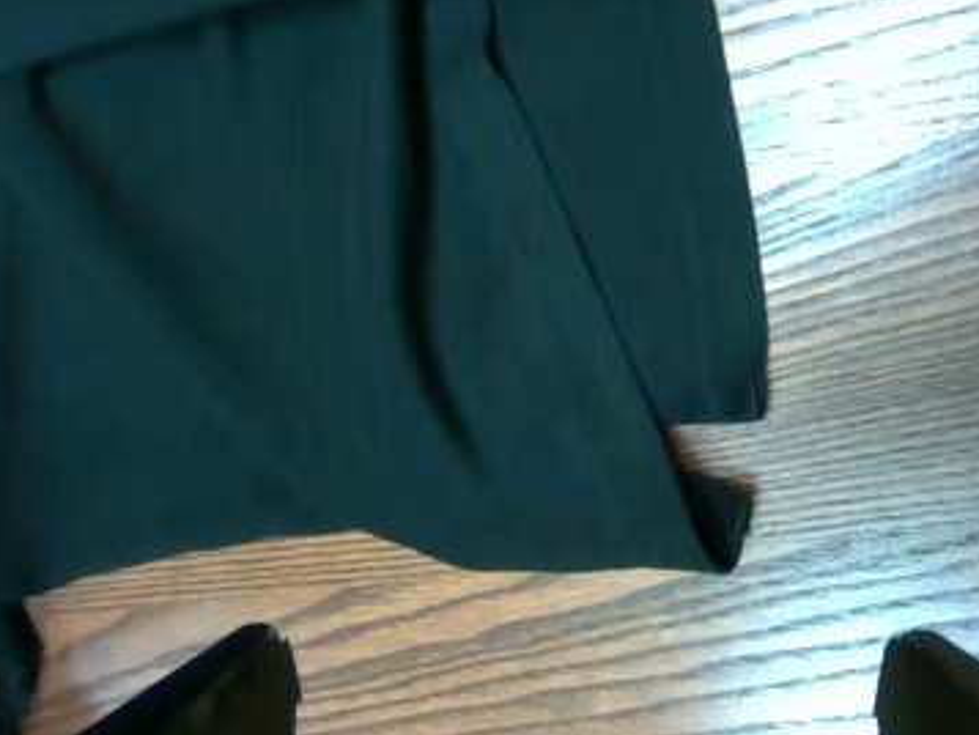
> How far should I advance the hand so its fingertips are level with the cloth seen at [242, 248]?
18.5 cm
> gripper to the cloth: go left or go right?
left
